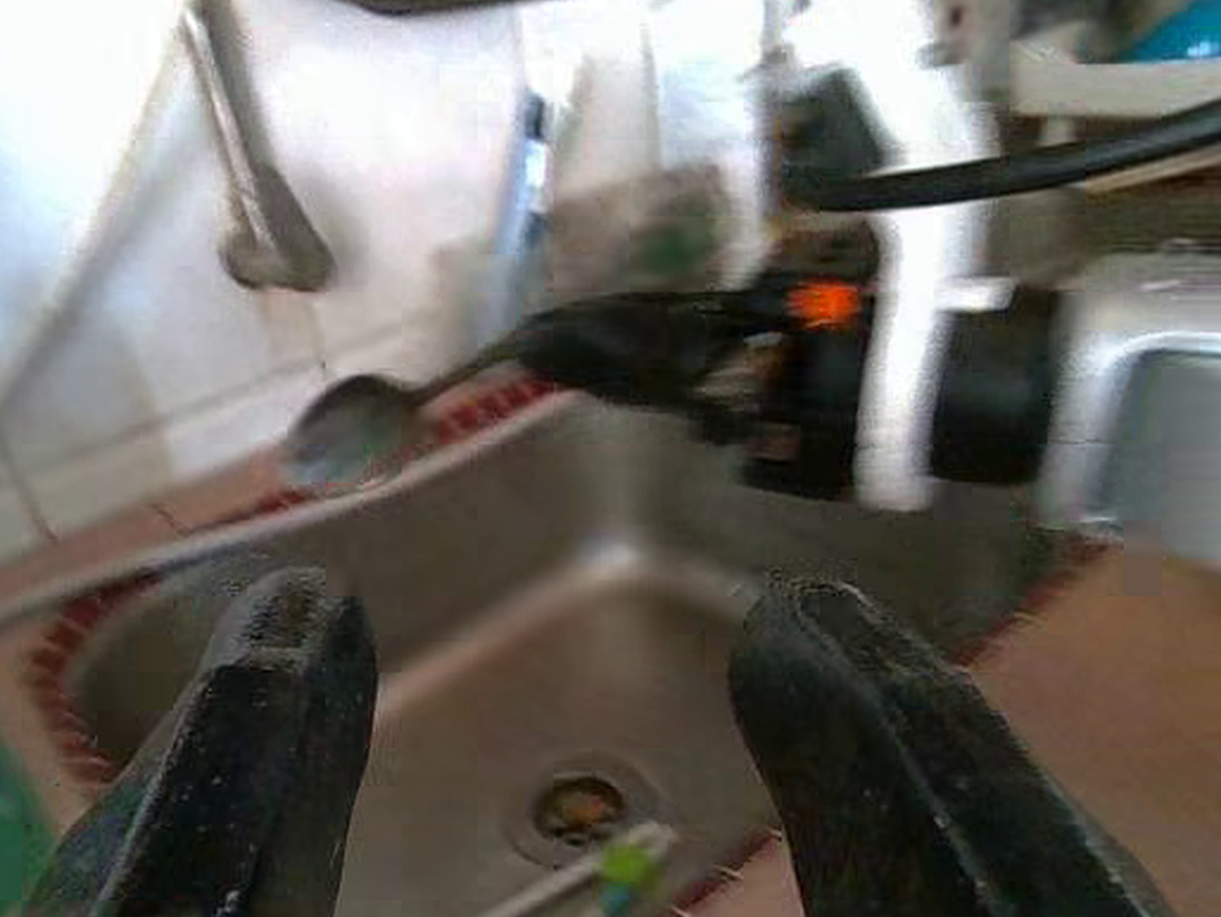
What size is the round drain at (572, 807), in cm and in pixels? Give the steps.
Physical size ≈ 8.0 cm
Endpoints: (510, 839), (637, 774)
Apparent size = √((637 − 510)² + (839 − 774)²) = 143 px
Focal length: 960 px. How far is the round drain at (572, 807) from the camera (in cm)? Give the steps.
Distance from the camera = focal length × physical size / apparent size = 960 × 8.0 / 143 = 53.7 cm
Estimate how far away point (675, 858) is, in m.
0.480
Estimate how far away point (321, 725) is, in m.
0.077
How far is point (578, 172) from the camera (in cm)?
66.2
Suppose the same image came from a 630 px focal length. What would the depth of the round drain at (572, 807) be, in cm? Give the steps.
Distance from the camera = focal length × physical size / apparent size = 630 × 8.0 / 143 = 35.2 cm
